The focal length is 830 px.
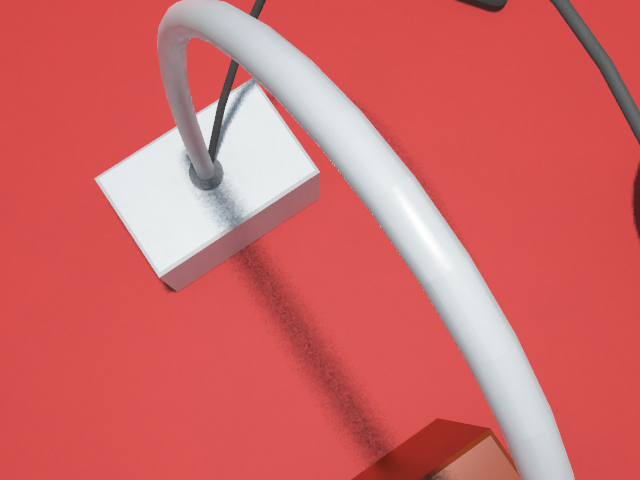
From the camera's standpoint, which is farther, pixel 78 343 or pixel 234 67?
pixel 78 343

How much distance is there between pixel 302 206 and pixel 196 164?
3.95 inches

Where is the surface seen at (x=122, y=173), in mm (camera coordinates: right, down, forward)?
(-109, -37, 458)

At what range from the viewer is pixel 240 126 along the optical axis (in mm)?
464

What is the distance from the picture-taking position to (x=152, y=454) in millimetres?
496

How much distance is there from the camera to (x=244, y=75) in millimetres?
540

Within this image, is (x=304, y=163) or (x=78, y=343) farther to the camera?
(x=78, y=343)

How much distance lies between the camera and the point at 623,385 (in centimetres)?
50.7

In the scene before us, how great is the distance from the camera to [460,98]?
21.23 inches

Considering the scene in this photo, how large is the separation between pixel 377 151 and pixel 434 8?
1.420ft

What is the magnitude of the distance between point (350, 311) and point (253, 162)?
116 millimetres

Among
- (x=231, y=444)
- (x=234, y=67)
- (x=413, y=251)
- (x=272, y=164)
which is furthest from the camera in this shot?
(x=231, y=444)

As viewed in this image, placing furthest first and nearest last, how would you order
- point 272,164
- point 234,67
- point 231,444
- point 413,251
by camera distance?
point 231,444 > point 272,164 > point 234,67 > point 413,251

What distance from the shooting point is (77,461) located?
0.49 metres

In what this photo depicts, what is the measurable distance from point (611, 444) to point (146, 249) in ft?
0.98

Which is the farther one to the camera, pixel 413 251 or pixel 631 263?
pixel 631 263

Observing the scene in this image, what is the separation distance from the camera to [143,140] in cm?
53.2

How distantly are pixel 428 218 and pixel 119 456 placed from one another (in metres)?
0.40

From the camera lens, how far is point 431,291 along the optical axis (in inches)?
5.64

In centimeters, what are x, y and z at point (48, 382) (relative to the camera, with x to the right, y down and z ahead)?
(-16.4, 8.6, 50.3)

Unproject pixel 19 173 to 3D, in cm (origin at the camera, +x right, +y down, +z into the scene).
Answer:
(-19.0, -4.2, 52.7)

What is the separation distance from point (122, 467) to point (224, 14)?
1.236 feet

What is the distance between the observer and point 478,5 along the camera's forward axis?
0.55 metres
